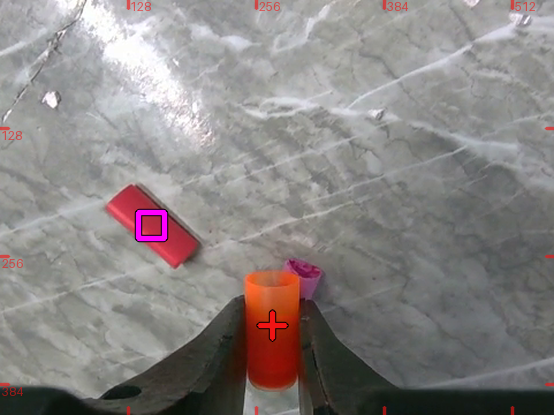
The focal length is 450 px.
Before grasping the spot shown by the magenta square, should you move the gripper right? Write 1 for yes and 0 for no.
0
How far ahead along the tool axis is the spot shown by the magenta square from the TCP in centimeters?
~2 cm
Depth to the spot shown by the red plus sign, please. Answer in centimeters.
~13 cm
